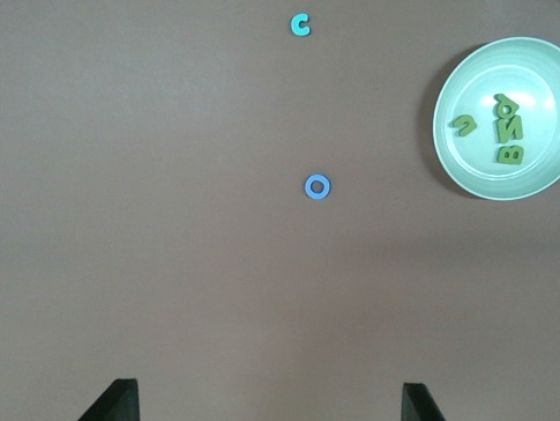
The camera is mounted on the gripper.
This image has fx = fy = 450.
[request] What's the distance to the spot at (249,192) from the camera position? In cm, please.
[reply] 61.0 centimeters.
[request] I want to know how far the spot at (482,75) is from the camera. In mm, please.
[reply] 562 millimeters.
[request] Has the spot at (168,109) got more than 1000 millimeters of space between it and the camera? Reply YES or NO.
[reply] NO.
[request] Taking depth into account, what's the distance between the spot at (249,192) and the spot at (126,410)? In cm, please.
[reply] 47.8 centimeters.
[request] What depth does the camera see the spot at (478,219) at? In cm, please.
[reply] 60.2 centimeters.
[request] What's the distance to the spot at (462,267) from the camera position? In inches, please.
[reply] 24.3 inches.
